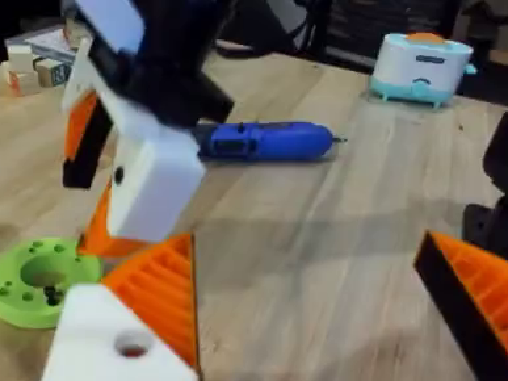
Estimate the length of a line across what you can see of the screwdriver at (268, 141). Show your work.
Real size ≈ 4.5 cm
Opposite edges: (268, 122), (268, 160)
Size in the image = 160 − 122 = 38 px
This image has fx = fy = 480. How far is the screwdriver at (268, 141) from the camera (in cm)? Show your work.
Depth = focal length × real size / size in the image = 480 × 4.5 / 38 = 56.8 cm
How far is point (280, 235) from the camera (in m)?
0.47
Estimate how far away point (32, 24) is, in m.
2.38
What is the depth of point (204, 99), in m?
0.25
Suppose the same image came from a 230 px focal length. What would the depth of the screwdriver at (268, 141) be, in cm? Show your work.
Depth = focal length × real size / size in the image = 230 × 4.5 / 38 = 27.2 cm
